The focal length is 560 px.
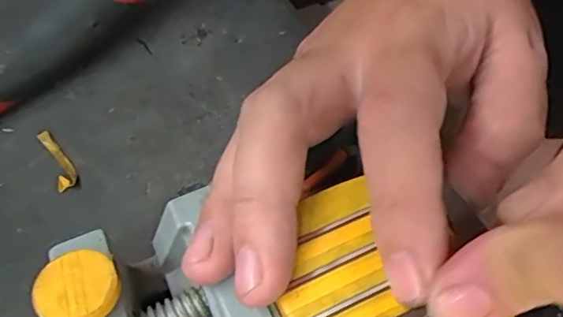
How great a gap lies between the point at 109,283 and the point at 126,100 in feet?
0.466

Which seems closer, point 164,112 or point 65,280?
point 65,280

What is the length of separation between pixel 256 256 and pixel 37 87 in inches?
7.18

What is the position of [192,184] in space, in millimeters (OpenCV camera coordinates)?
(-40, 12, 253)

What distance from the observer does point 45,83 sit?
28.2 centimetres

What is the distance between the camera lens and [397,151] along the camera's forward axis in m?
0.153

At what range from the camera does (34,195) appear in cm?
25.4

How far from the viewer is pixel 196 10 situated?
1.053 ft

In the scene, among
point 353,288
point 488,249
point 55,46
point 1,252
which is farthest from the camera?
point 55,46

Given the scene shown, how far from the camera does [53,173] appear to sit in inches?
10.22

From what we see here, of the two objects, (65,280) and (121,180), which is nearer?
(65,280)

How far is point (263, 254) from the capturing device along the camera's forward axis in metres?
0.154

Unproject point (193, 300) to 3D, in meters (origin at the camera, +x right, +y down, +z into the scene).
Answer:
(-0.028, 0.046, 0.181)

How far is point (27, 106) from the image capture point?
0.284 metres

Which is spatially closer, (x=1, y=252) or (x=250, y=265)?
(x=250, y=265)

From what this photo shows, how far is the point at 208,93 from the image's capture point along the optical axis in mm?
285

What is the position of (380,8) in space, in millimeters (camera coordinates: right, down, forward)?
(36, -54, 202)

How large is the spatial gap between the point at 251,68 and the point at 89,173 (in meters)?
0.097

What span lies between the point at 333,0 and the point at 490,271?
82.6cm

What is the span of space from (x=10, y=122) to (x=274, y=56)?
0.137 metres

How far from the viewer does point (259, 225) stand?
0.156 m

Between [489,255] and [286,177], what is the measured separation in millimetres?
59

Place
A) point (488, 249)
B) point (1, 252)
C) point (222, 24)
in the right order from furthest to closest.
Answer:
1. point (222, 24)
2. point (1, 252)
3. point (488, 249)
